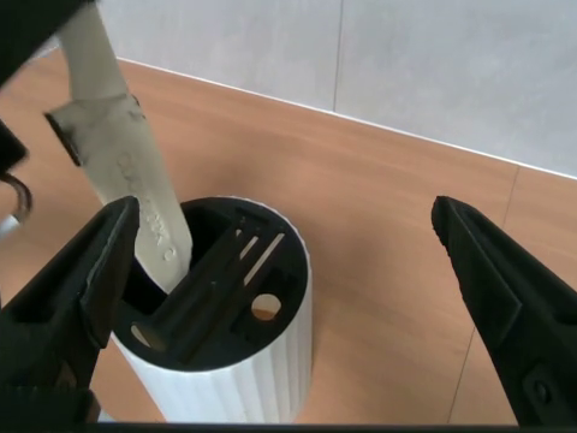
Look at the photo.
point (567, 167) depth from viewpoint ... 57.5 cm
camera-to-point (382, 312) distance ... 47.3 cm
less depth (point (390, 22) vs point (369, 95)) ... point (390, 22)
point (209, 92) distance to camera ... 79.7 cm
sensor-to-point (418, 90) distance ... 60.9 cm
